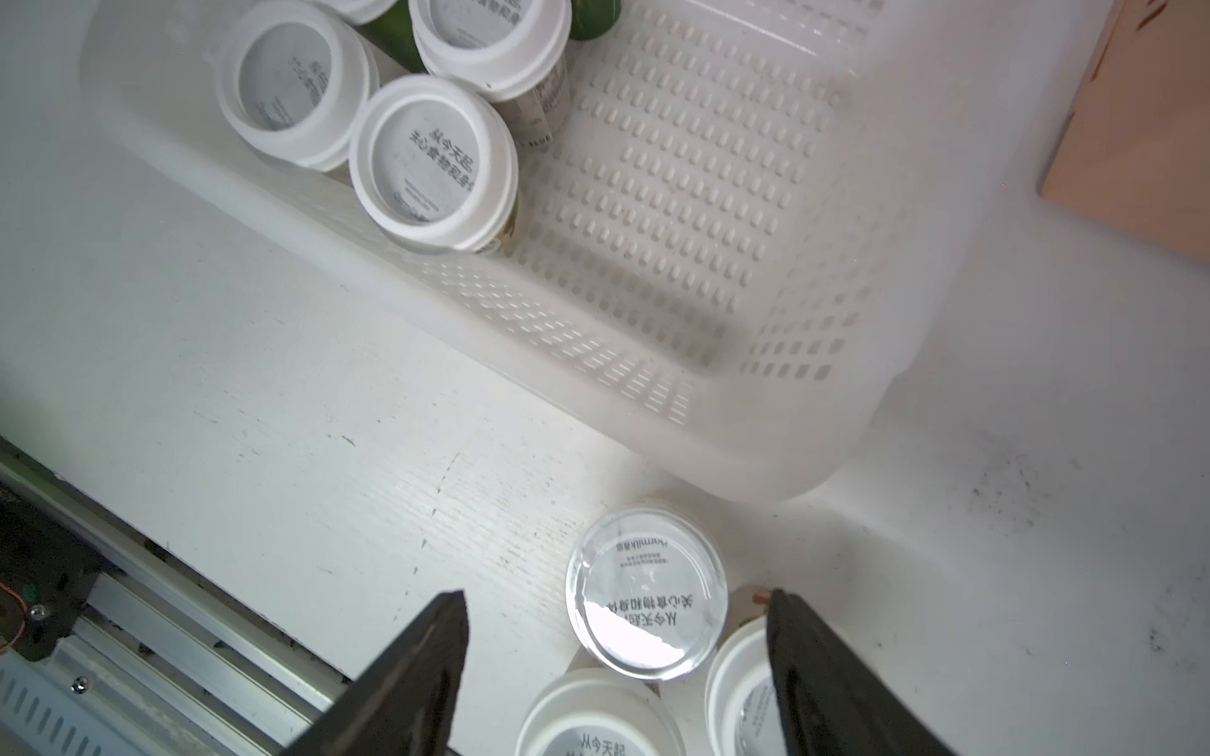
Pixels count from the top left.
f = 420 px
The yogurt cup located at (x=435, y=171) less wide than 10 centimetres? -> Yes
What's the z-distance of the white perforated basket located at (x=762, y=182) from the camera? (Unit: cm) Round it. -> About 25 centimetres
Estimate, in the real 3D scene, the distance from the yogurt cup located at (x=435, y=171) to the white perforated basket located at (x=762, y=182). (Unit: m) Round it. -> About 0.18 metres
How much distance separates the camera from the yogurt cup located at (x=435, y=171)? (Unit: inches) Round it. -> About 7 inches
